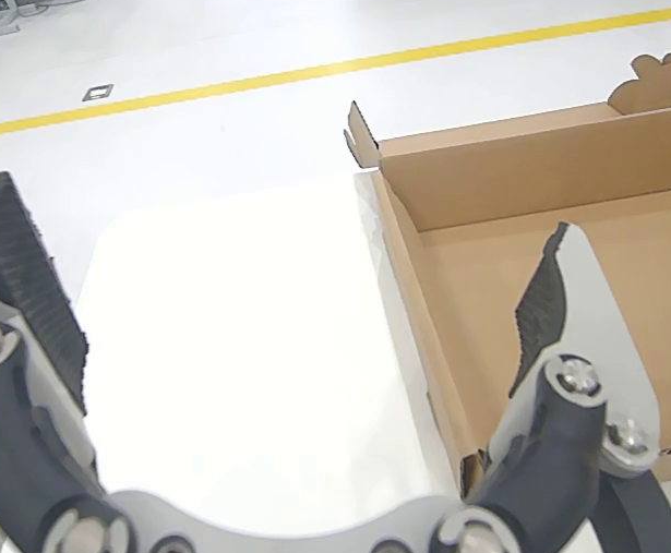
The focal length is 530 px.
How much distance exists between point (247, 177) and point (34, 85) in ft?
4.712

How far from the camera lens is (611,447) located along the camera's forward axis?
0.087m

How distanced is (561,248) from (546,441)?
4.6cm

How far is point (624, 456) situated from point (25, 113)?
8.323 feet

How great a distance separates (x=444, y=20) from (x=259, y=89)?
88.4 centimetres

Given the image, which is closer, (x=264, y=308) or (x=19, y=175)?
(x=264, y=308)

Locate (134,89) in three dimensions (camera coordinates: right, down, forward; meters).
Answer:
(-0.860, -0.794, 2.090)

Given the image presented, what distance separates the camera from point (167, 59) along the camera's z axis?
2246mm

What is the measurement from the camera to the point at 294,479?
313 mm

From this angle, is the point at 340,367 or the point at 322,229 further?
the point at 322,229

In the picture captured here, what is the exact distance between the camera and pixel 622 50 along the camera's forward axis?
186.4 centimetres

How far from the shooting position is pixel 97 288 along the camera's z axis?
0.420 meters

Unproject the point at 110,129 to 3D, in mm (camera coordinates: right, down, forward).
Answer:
(-871, -565, 1901)

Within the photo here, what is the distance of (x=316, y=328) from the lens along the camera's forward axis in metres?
0.379

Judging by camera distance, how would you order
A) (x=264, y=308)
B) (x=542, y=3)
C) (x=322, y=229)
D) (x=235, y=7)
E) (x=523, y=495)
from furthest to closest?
1. (x=235, y=7)
2. (x=542, y=3)
3. (x=322, y=229)
4. (x=264, y=308)
5. (x=523, y=495)

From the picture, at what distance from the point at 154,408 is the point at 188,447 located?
3.9cm

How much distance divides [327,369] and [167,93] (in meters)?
1.996

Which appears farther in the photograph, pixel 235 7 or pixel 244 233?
pixel 235 7

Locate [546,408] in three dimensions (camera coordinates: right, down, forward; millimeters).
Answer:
(32, 20, 85)

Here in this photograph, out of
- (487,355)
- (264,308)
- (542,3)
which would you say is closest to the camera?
(487,355)

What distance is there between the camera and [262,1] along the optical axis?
2545 millimetres

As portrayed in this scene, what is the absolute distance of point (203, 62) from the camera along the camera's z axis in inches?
86.07

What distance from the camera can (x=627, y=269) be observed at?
1.234 feet
